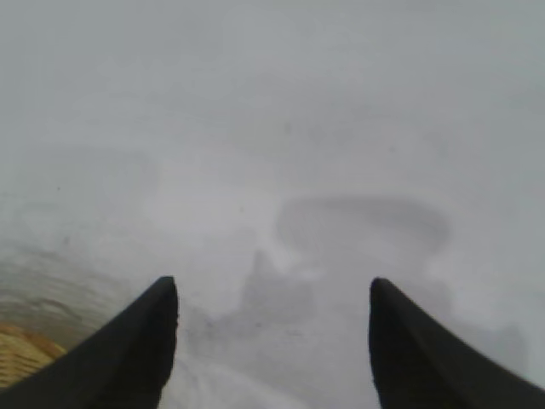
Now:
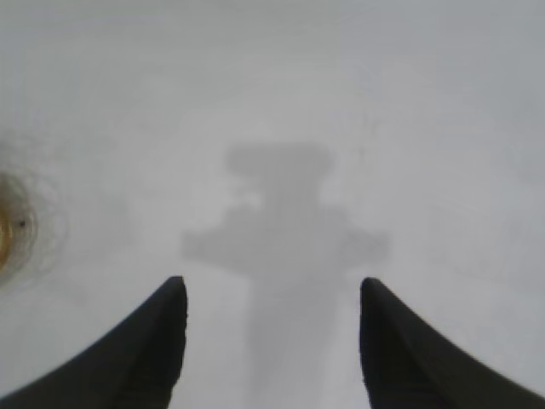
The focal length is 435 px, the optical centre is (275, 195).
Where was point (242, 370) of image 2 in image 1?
out of view
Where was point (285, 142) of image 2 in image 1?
out of view
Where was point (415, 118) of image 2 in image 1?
out of view
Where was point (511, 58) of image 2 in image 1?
out of view
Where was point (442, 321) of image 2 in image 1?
out of view
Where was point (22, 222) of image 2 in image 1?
out of view
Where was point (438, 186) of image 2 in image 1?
out of view
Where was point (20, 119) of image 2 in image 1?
hidden
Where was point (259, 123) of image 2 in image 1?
out of view
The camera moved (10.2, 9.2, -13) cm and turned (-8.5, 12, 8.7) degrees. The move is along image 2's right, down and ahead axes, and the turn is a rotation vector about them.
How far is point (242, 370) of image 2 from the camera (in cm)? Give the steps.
Match in image 1: out of view, so can't triangulate
Depth by eye ≈ 36.2 cm
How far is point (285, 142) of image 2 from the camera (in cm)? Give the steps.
Match in image 1: out of view, so can't triangulate
Depth by eye ≈ 36.3 cm
